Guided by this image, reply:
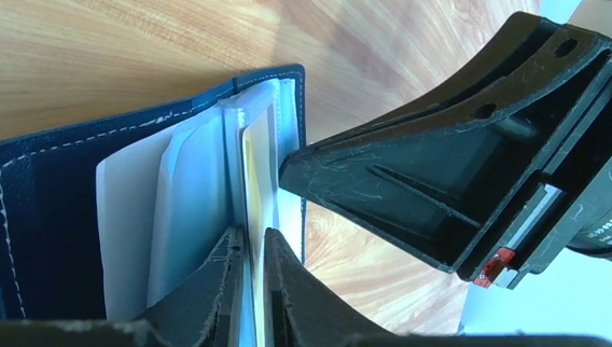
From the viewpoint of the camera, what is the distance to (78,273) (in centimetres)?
12.1

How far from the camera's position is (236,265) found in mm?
107

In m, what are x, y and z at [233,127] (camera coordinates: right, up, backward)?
(-0.022, 0.013, -0.136)

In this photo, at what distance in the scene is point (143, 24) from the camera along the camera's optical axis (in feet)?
0.44

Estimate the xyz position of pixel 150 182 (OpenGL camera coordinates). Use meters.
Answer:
(-0.042, -0.002, -0.121)

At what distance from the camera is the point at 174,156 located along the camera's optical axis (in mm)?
122

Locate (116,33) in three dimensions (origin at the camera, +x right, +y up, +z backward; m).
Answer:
(-0.054, 0.040, -0.128)

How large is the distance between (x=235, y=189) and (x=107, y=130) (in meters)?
0.04

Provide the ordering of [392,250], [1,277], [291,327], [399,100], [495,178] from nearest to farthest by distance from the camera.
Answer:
[291,327] < [1,277] < [495,178] < [399,100] < [392,250]

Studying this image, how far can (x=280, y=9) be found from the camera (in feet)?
0.63

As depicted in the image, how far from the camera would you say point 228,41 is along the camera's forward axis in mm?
169

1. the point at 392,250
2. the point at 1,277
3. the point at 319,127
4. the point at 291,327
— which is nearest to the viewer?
the point at 291,327

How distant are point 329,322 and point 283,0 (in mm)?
150

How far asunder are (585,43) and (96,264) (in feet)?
0.55

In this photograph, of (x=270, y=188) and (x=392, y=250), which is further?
(x=392, y=250)

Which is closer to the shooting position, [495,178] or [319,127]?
[495,178]

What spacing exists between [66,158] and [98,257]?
0.098ft

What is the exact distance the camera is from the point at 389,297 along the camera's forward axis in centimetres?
40.4

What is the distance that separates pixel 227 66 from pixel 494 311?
730mm

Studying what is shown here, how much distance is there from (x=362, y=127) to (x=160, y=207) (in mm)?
102

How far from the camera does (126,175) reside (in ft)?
0.38

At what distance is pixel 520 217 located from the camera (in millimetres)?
179

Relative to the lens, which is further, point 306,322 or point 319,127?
point 319,127
